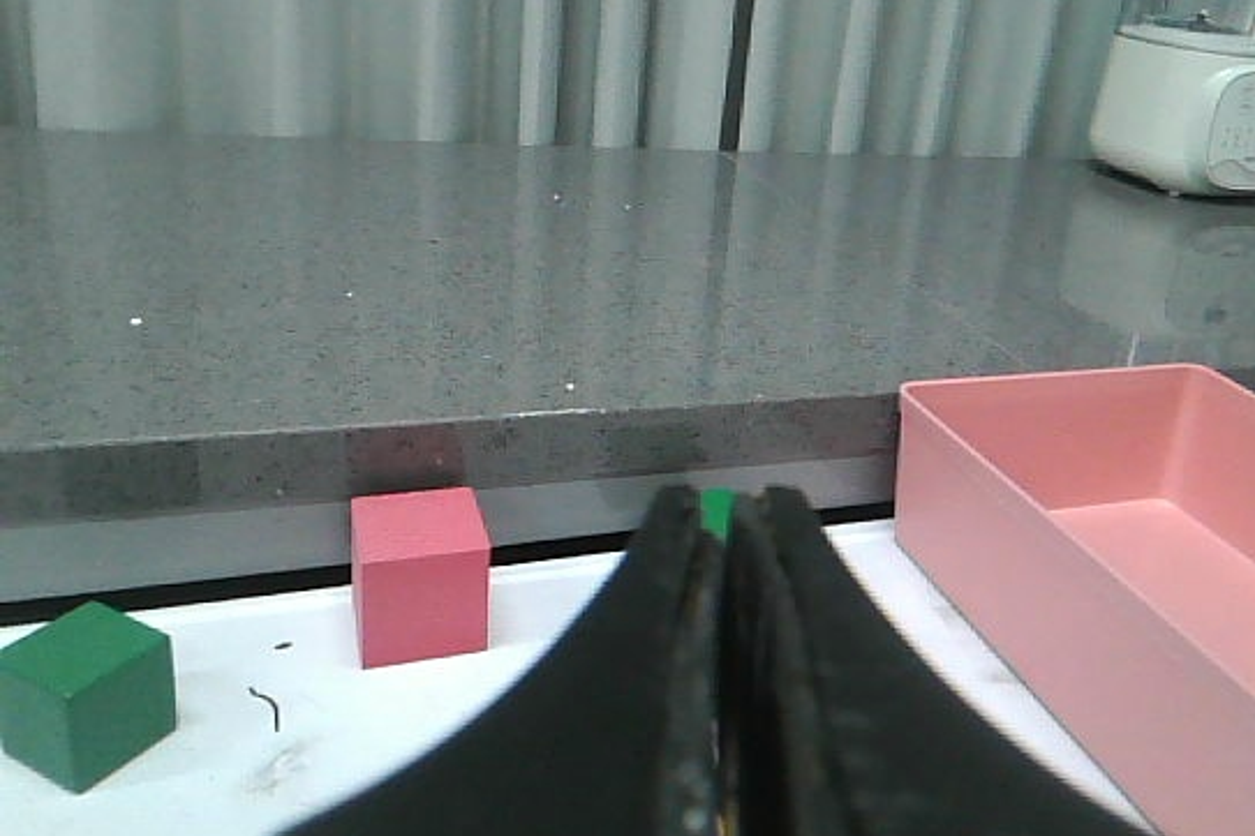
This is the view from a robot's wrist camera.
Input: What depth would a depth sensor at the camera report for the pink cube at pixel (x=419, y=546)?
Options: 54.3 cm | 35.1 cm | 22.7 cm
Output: 54.3 cm
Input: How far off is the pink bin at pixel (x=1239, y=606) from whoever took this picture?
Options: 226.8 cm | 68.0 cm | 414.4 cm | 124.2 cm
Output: 68.0 cm
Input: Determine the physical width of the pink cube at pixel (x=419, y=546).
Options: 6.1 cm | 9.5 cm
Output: 6.1 cm
